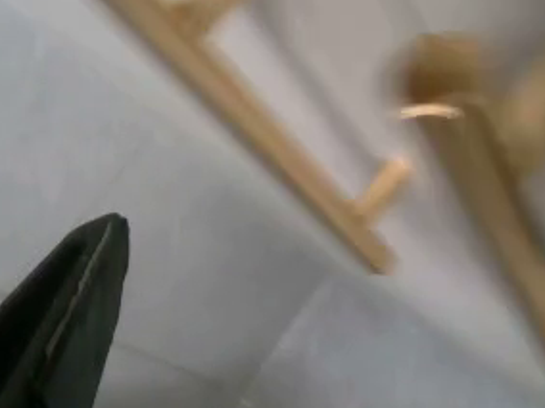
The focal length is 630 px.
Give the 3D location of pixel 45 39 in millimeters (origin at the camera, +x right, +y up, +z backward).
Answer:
(-203, 147, -592)

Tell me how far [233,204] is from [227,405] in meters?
0.335

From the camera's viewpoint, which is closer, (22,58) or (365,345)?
(22,58)

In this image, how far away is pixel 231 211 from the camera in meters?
0.793

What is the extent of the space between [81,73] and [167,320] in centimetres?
33.2

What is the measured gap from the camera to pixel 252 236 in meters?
0.828

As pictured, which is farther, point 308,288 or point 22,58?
point 308,288

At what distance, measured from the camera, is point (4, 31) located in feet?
1.869

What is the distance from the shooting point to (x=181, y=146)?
718mm

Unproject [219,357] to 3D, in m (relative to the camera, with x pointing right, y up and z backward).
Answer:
(-0.074, -0.218, -0.881)

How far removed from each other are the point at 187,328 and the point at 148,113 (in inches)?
11.82

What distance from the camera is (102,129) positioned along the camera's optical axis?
654mm

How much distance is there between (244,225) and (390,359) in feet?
0.883

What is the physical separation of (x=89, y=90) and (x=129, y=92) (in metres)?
0.040

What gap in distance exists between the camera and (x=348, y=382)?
848 mm

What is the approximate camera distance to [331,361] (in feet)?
2.882

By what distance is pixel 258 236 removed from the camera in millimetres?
834

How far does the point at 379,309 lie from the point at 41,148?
493mm

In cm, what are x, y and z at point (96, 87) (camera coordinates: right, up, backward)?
(-17.0, 11.3, -63.6)

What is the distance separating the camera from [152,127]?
68.7cm
